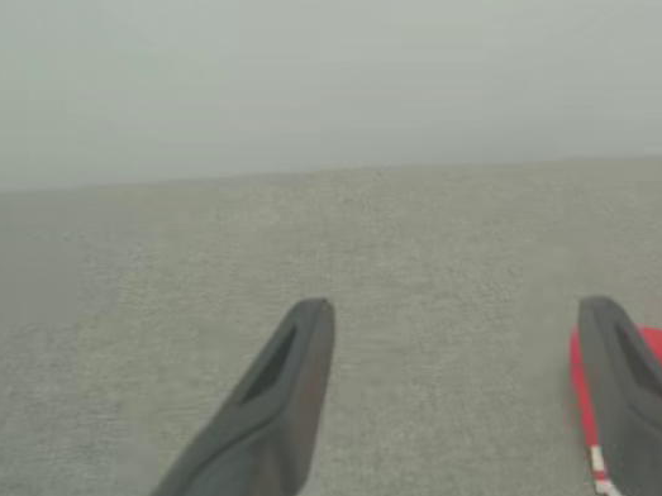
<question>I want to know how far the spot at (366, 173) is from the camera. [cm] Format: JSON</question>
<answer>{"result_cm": 45.8}</answer>
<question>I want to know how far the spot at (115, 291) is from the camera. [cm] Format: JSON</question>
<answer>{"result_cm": 34.6}</answer>
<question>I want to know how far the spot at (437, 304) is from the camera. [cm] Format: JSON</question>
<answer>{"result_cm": 31.0}</answer>
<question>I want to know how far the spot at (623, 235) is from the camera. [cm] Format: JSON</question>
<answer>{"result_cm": 34.9}</answer>
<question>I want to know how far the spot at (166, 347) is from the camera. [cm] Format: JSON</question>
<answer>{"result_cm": 30.6}</answer>
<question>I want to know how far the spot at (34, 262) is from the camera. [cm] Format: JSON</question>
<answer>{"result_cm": 37.8}</answer>
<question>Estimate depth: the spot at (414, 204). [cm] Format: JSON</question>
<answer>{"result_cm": 40.4}</answer>
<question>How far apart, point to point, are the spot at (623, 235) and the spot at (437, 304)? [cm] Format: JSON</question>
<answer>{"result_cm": 13.3}</answer>
